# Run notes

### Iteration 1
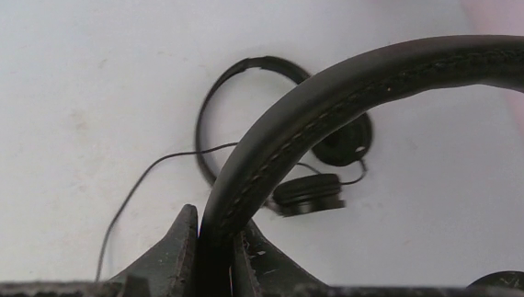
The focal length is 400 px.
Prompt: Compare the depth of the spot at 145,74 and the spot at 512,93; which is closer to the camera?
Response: spot at 145,74

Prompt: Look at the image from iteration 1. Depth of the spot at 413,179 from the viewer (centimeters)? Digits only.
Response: 49.4


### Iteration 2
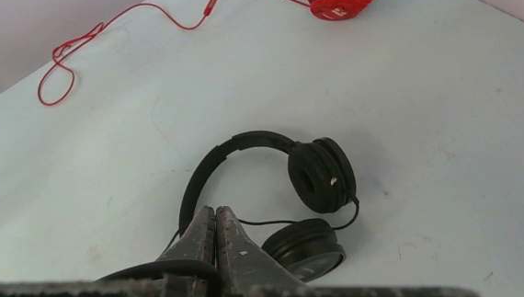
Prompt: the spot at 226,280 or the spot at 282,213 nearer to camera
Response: spot at 226,280


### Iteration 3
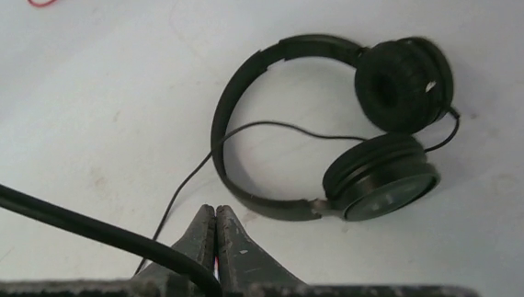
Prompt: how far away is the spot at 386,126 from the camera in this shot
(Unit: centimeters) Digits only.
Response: 30.7

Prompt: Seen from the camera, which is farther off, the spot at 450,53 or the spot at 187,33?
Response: spot at 187,33

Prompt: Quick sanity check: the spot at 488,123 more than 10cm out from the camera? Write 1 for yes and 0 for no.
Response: 1

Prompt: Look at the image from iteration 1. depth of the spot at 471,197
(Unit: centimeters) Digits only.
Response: 51.9


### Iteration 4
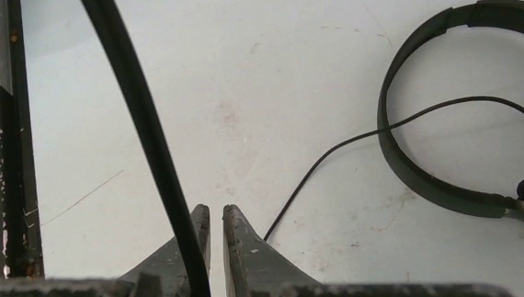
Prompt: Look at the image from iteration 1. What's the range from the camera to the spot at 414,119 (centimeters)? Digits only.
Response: 51.7

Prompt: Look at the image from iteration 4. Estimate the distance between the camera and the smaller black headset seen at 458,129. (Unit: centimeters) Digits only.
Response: 30.3

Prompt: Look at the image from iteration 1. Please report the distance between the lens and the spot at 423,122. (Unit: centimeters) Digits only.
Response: 52.1

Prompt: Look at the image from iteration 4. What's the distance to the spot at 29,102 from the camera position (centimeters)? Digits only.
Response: 34.0

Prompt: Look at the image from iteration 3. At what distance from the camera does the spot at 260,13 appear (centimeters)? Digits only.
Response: 41.5

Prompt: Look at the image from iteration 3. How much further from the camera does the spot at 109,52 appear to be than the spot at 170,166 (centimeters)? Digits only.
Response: 8.2

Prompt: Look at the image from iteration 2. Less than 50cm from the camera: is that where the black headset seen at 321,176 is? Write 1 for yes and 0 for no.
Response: 1

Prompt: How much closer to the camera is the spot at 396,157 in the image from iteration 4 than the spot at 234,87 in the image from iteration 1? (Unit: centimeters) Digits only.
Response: 15.8

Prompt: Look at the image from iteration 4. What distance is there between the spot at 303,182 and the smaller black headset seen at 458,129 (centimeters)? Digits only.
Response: 11.9

